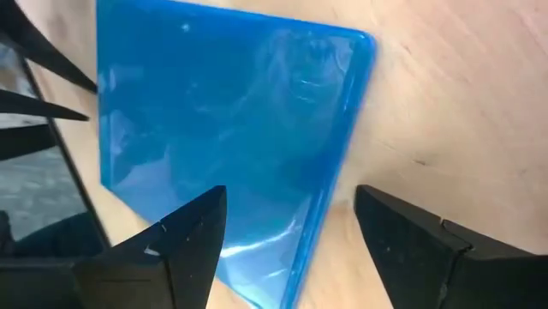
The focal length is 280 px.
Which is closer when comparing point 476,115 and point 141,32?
point 476,115

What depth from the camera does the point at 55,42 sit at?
22.0cm

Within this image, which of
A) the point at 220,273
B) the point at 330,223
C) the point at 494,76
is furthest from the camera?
the point at 220,273

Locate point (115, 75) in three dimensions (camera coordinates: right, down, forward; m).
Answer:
(-0.101, -0.051, 0.177)

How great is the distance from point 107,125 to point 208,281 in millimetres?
162

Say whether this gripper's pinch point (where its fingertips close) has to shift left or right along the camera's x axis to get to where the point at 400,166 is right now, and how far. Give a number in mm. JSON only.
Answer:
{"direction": "right", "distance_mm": 32}

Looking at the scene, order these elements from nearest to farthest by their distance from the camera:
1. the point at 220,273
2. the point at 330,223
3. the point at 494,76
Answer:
the point at 494,76 < the point at 330,223 < the point at 220,273

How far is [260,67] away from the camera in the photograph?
115mm

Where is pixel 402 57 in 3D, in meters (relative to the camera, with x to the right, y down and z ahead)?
(0.040, -0.030, 0.085)

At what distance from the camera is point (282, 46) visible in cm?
10.7

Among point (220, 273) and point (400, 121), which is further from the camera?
point (220, 273)

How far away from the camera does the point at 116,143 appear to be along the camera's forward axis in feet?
0.65

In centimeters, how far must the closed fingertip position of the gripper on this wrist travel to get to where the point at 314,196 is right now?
0.9

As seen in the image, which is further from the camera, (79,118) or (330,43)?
(79,118)

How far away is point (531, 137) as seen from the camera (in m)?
0.07

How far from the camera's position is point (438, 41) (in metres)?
0.08

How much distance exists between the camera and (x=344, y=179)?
0.350 ft

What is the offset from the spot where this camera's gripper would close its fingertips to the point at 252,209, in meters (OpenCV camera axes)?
(-0.021, 0.008, 0.028)

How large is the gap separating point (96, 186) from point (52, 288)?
0.802 feet

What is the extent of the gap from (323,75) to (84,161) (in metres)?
0.24

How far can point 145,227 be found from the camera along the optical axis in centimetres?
20.7

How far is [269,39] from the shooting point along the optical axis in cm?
11.0

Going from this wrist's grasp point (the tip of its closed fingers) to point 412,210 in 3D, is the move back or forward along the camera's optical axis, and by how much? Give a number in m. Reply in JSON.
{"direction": "back", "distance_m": 0.027}

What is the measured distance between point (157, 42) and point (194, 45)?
0.03 meters

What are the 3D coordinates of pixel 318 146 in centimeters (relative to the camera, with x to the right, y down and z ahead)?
(1.8, -0.3, 10.9)

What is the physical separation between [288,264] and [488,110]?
3.93 inches

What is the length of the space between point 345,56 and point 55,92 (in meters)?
0.27
